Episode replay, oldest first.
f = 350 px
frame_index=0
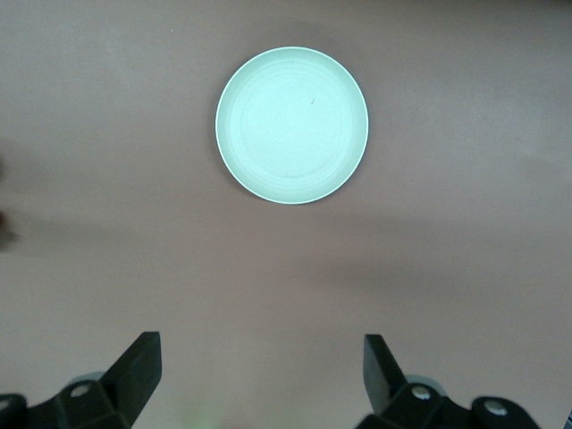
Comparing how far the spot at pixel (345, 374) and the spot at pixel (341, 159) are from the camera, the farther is the spot at pixel (345, 374).
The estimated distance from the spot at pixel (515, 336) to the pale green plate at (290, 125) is 569 mm.
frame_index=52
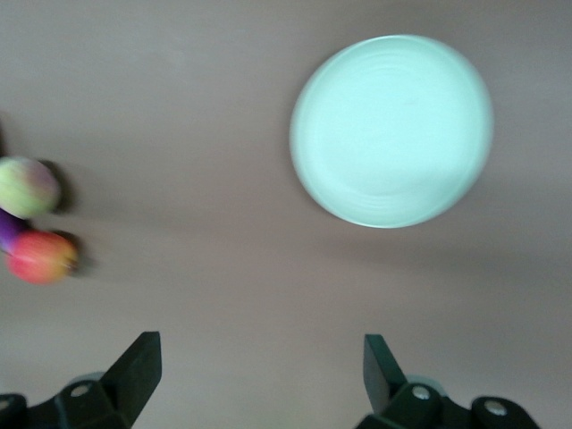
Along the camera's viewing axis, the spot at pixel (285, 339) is 544 mm out.
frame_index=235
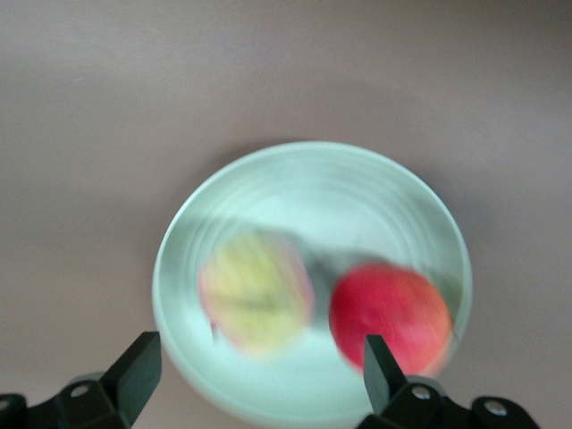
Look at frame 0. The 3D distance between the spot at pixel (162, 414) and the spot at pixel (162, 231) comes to 363 mm.
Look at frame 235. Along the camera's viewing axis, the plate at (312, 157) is 233 mm out.
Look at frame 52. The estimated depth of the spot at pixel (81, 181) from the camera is 503 mm.
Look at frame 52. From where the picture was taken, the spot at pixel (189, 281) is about 532 mm away.
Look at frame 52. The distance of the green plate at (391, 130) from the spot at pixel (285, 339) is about 348 mm.
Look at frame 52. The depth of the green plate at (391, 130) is 428 mm.
